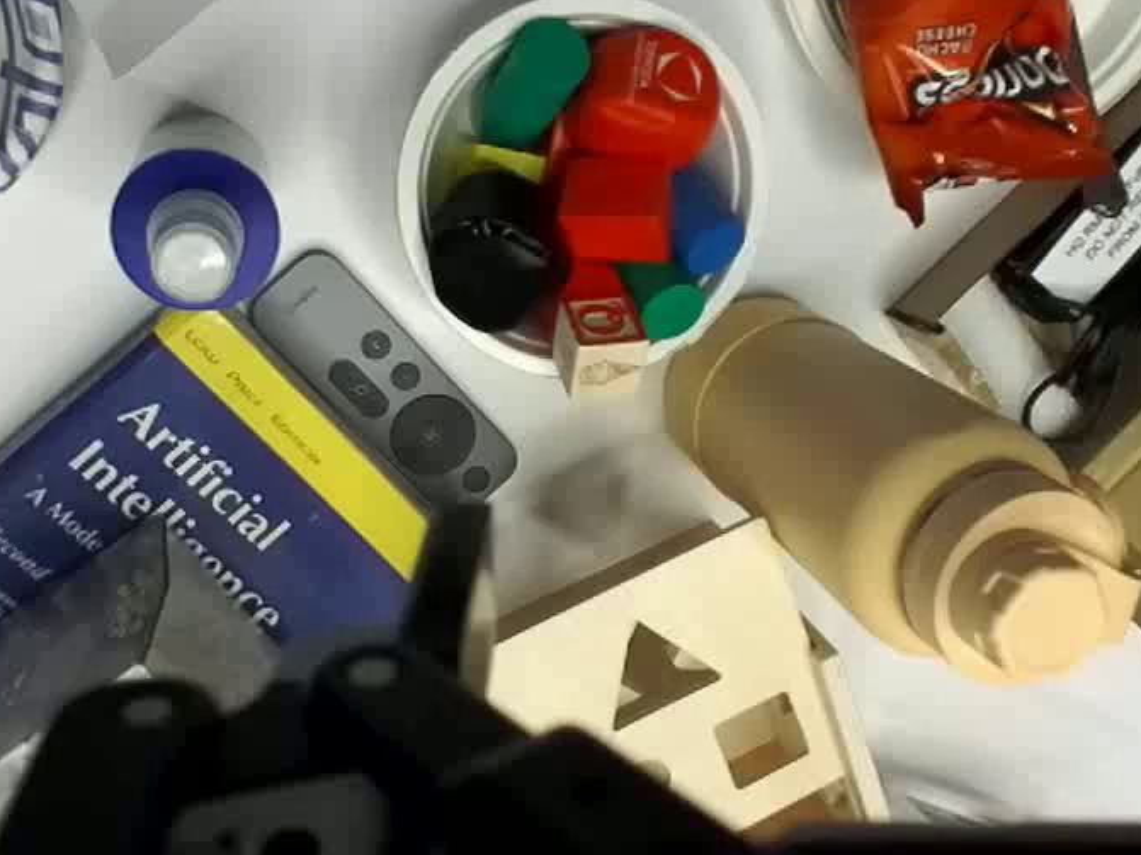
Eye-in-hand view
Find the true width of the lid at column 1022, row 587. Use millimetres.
64 millimetres.
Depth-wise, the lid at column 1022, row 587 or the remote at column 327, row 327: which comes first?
The lid.
